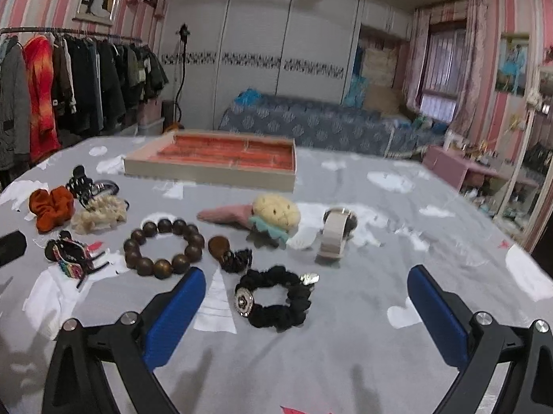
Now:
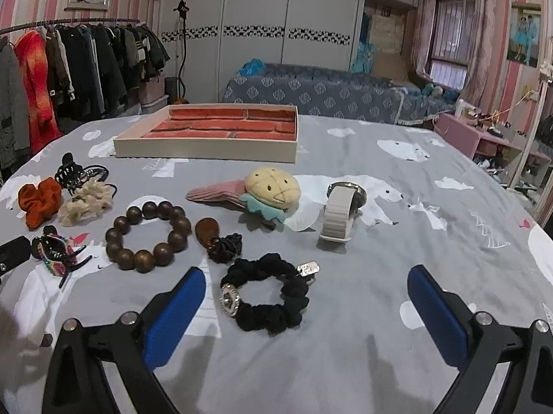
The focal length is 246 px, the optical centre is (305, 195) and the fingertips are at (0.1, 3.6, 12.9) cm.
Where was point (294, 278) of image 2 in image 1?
[298, 286]
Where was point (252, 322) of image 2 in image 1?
[263, 320]
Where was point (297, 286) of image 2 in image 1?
[301, 291]
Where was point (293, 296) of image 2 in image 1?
[298, 298]
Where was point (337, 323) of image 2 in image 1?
[333, 323]
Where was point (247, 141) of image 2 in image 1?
[249, 170]
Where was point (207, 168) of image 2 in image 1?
[213, 193]
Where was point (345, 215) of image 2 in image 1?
[340, 236]
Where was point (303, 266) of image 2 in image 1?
[305, 276]
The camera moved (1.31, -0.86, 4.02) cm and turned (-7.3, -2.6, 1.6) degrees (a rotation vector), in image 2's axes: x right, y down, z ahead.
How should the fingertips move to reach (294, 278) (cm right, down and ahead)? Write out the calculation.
Same point in image 1: (298, 286)
Lens distortion: small
Corrected for the turn = (298, 286) rotated by (7.3, 2.6, -1.6) degrees = (311, 252)
Parallax in y = 252 - 278 = -26 px
Pixels from centre = 252 - 195 = 57 px
Depth = (focal length * move down - pixels from centre * move ahead) / parallax = (246 * (-0.86) - 57 * 4.02) / (-26) = (-211.56 - 229.14) / (-26) = -440.7 / (-26) = 16.9 cm
Right of the camera ~ -0.7 cm
Down from the camera ~ 6.0 cm
From the fingertips = (right, down, depth) - fingertips = (-0.7, 6.0, 16.9) - (0.1, 3.6, 12.9) = (-0.8, 2.4, 4.0) cm
Would closing now pinch that exact spot? no
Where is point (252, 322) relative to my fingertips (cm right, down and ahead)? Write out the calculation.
Same point in image 1: (263, 320)
Lens distortion: noticeable, but triangulation still works here
Corrected for the turn = (263, 320) rotated by (7.3, 2.6, -1.6) degrees = (279, 283)
Parallax in y = 283 - 322 = -39 px
Pixels from centre = 283 - 195 = 88 px
Depth = (focal length * move down - pixels from centre * move ahead) / parallax = (246 * (-0.86) - 88 * 4.02) / (-39) = (-211.56 - 353.76) / (-39) = -565.32 / (-39) = 14.5 cm
Right of the camera ~ -3.5 cm
Down from the camera ~ 8.5 cm
From the fingertips = (right, down, depth) - fingertips = (-3.5, 8.5, 14.5) - (0.1, 3.6, 12.9) = (-3.6, 4.9, 1.6) cm
Would closing now pinch that exact spot? no
